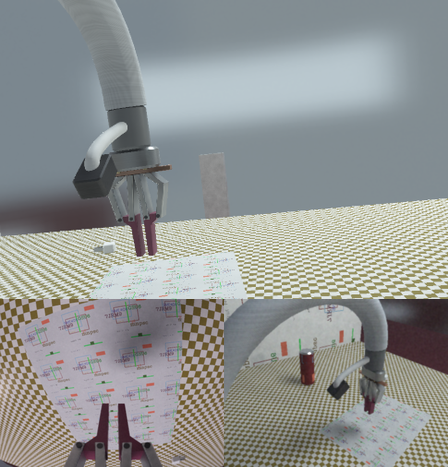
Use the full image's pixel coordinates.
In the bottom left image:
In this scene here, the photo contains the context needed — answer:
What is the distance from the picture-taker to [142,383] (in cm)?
19.1

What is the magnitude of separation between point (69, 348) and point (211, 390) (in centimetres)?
23.3

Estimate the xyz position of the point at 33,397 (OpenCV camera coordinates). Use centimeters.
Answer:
(-14.0, 2.6, 21.9)

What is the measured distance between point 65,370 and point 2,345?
0.116 meters

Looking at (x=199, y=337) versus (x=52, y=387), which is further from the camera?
(x=52, y=387)

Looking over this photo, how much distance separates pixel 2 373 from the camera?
0.193m

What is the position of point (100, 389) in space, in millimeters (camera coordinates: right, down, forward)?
(-17, 10, 201)

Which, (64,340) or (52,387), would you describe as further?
(52,387)

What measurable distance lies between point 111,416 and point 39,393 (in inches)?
5.13

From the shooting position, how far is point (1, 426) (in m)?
0.295

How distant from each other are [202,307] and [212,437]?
0.327 meters

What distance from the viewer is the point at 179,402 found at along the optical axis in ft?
0.688

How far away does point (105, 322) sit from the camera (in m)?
0.147

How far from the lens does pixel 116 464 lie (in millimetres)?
356

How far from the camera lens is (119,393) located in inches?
8.00

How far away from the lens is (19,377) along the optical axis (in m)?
0.195

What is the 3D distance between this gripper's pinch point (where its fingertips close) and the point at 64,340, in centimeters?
10.2

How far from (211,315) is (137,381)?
0.138 metres

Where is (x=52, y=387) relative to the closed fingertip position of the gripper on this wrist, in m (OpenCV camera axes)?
(-0.096, -0.018, 0.068)

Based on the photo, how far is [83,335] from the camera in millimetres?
156

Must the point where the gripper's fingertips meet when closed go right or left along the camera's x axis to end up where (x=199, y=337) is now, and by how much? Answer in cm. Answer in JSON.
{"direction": "right", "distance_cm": 11.1}

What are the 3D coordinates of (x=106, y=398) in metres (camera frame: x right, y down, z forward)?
(-0.008, 0.024, 0.210)

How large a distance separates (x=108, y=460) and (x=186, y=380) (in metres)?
0.295
